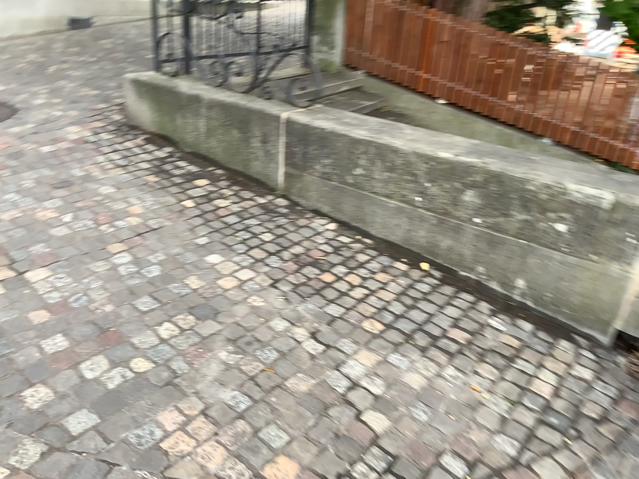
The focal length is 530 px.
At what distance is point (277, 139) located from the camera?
3.41 meters

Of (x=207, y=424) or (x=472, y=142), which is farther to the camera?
(x=472, y=142)

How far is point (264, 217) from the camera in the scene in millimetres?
3273

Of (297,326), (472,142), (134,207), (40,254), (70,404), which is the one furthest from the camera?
(134,207)

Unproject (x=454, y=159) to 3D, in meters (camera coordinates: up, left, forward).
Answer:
(0.42, -0.74, 2.80)

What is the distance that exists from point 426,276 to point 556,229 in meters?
0.71

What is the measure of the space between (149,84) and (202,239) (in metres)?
1.76

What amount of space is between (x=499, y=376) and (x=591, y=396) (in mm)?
387

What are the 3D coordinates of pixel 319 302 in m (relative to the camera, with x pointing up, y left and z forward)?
(-0.30, -0.03, 2.55)

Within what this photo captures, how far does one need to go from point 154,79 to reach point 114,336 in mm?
2549

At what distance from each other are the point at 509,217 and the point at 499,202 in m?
0.09

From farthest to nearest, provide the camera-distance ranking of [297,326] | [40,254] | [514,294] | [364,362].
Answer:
1. [514,294]
2. [40,254]
3. [297,326]
4. [364,362]

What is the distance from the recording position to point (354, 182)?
10.4ft

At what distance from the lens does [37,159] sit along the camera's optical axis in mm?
3469

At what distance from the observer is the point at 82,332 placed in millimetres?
2125

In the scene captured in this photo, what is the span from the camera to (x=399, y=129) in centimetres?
311

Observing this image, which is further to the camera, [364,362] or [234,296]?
[234,296]

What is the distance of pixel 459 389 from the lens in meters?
2.12

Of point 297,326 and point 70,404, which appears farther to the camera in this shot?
point 297,326

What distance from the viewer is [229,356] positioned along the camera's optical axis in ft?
6.92

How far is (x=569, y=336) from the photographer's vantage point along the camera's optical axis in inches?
101

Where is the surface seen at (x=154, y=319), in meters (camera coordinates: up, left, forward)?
(-0.34, 0.68, 2.25)

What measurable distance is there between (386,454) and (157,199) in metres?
2.17
